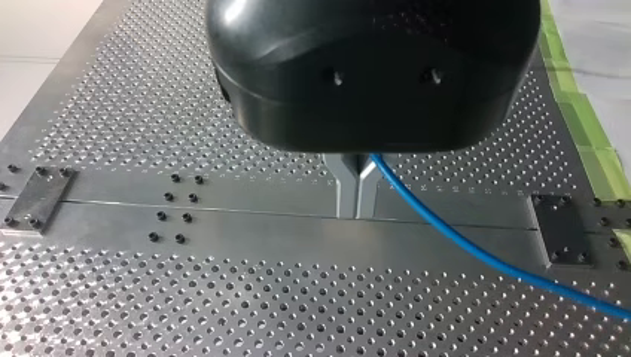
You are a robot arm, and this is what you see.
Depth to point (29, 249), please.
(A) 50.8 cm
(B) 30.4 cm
A

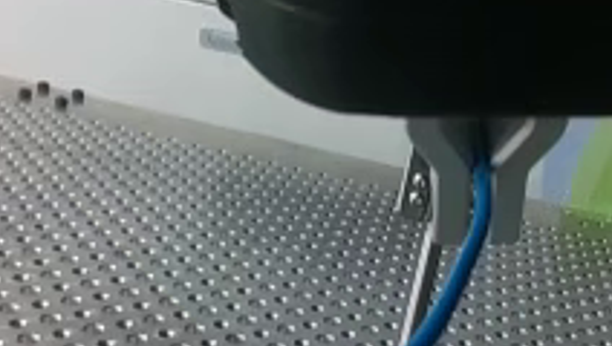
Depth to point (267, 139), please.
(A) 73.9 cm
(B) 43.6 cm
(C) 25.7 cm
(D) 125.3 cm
A

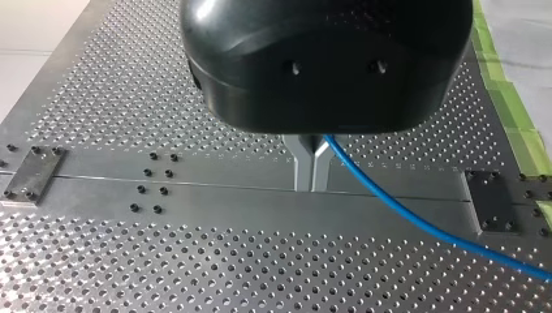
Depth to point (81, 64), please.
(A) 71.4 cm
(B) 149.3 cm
A

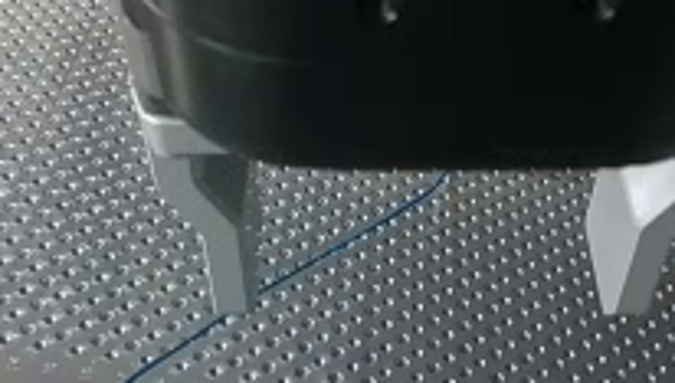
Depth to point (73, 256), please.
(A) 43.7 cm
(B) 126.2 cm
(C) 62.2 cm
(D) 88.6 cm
C

